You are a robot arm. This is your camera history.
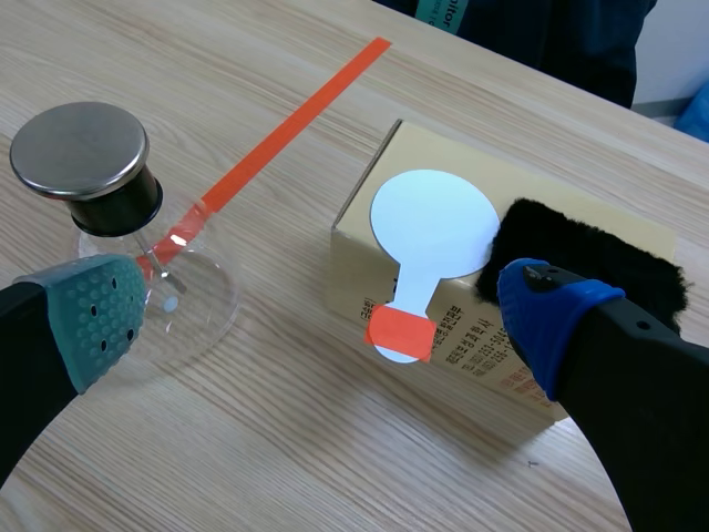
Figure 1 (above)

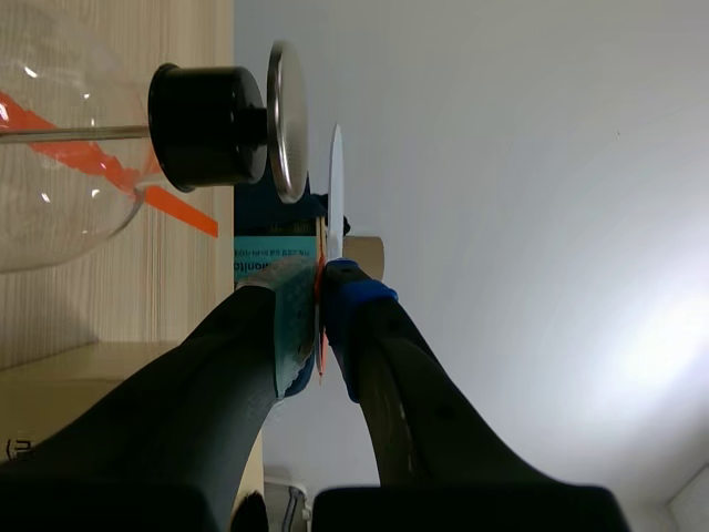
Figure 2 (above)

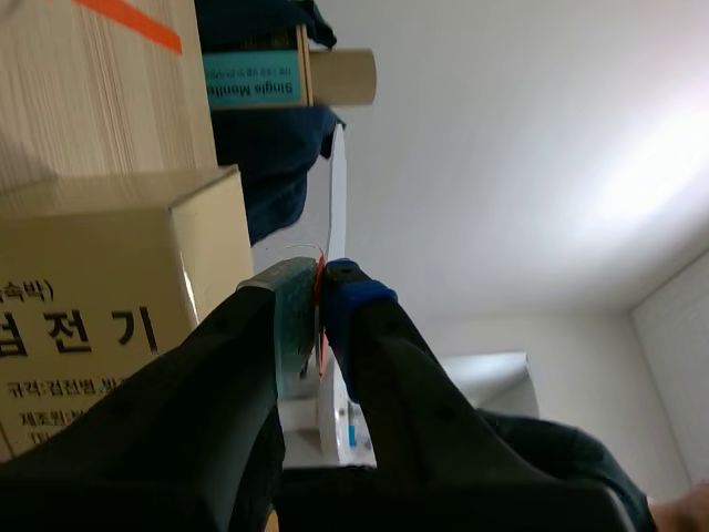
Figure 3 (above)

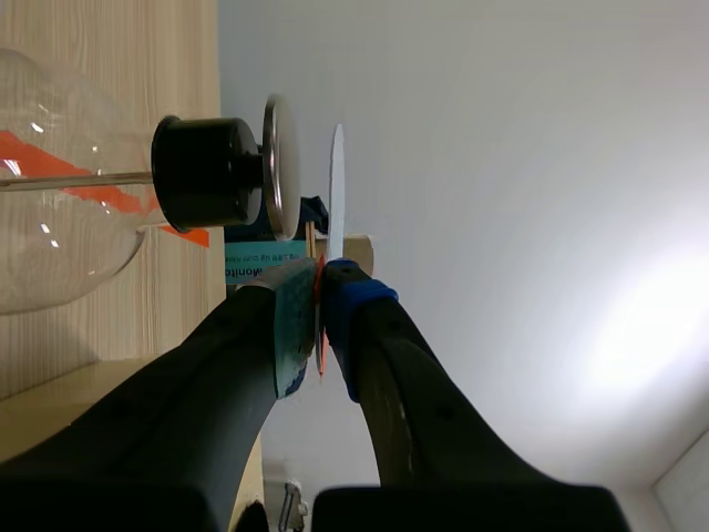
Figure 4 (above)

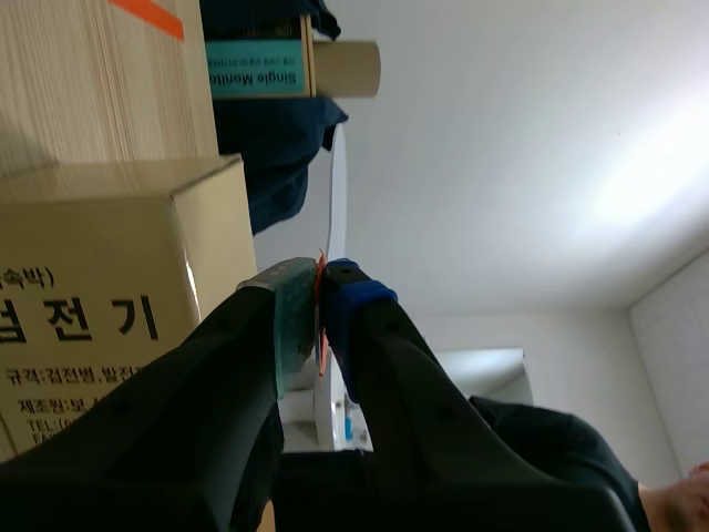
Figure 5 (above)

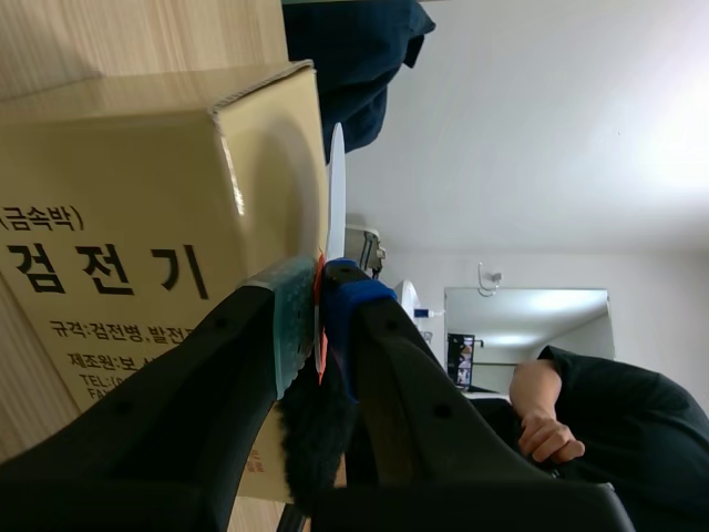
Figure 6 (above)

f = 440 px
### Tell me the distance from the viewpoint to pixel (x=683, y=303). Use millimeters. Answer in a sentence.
The depth of pixel (x=683, y=303) is 2079 millimetres.

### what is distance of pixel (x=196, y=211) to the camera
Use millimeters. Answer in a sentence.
The distance between the lens and pixel (x=196, y=211) is 125 millimetres.

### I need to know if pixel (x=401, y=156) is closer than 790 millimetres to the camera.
no

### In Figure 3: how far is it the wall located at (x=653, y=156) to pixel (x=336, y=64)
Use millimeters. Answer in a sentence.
The direct distance between the wall located at (x=653, y=156) and pixel (x=336, y=64) works out to 1162 millimetres.

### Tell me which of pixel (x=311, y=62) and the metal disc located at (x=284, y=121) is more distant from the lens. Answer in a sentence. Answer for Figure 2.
Comparing pixel (x=311, y=62) with the metal disc located at (x=284, y=121), the object at greater depth is pixel (x=311, y=62).

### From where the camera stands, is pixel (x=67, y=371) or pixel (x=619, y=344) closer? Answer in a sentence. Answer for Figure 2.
Of pixel (x=67, y=371) and pixel (x=619, y=344), nearest the camera position is pixel (x=67, y=371).

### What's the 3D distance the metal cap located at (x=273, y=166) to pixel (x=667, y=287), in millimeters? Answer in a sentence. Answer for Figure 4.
From the metal cap located at (x=273, y=166) to pixel (x=667, y=287) it is 1502 millimetres.

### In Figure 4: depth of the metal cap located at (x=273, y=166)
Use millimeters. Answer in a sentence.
Along the camera's viewing axis, the metal cap located at (x=273, y=166) is 136 millimetres out.

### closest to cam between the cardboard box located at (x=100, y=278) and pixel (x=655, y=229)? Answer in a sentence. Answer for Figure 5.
In the depth comparison of the cardboard box located at (x=100, y=278) and pixel (x=655, y=229), the closer one is the cardboard box located at (x=100, y=278).

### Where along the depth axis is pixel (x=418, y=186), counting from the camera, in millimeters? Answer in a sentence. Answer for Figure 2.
The distance from the camera to pixel (x=418, y=186) is 1072 millimetres.

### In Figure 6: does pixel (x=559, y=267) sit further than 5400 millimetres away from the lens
no

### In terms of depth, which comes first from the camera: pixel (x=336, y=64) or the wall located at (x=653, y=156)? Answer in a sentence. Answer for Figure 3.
Of pixel (x=336, y=64) and the wall located at (x=653, y=156), the lower depth value goes to pixel (x=336, y=64).

